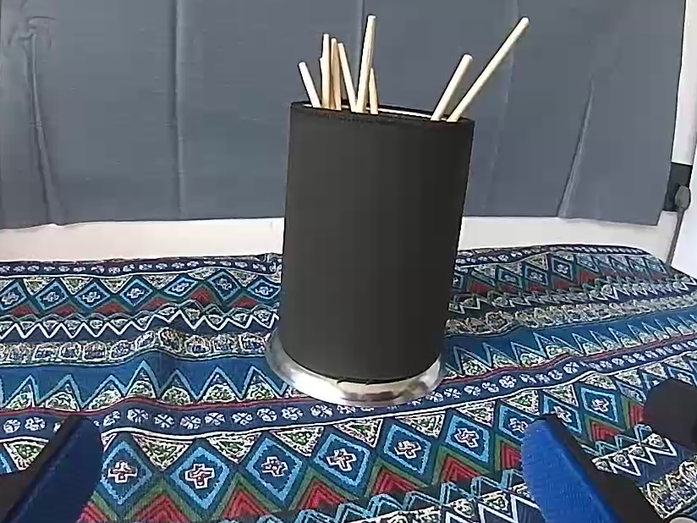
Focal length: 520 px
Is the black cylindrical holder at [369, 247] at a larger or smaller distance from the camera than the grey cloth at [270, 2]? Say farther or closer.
Closer
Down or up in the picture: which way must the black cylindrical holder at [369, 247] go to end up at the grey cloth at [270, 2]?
Up
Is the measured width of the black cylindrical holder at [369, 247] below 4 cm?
No
